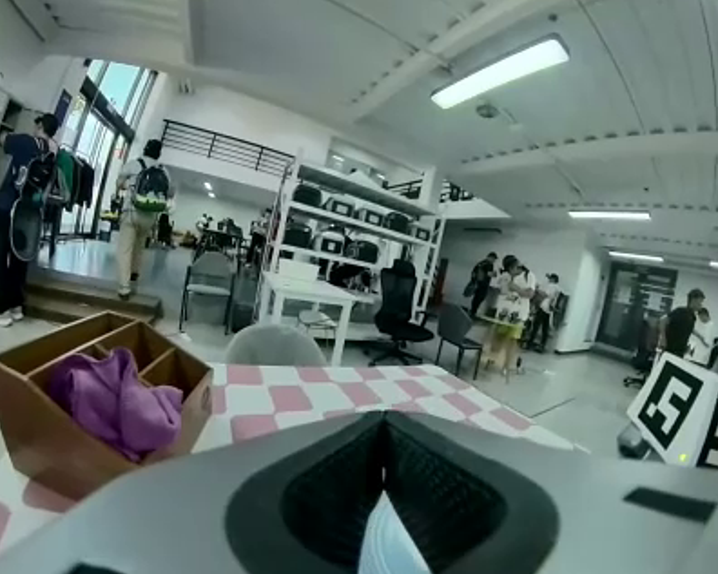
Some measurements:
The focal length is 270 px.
Give me the range from the camera to the surface at (x=265, y=66). Answer in metres. Round it.
Answer:
2.4 m
Give me the range from the camera to the surface at (x=590, y=145). Answer in metres. Round it.
Answer:
2.2 m
Give me the range from the camera to the surface at (x=383, y=303). Answer in metres. Round it.
Answer:
3.0 m
Give me the range from the camera to the surface at (x=526, y=73). Answer in metres. Round it.
Answer:
1.3 m
Give me the range from the camera to the surface at (x=232, y=279). Answer in metres. Round it.
Answer:
2.8 m
Give me the range from the camera to the surface at (x=499, y=140). Answer in metres. Round it.
Answer:
2.9 m
Can you measure the surface at (x=383, y=303) to the surface at (x=590, y=145)? Answer in metres. Round it.
Answer:
2.9 m
what is distance of the surface at (x=281, y=274) to the camera
Answer in metres. Round it.
Answer:
2.3 m
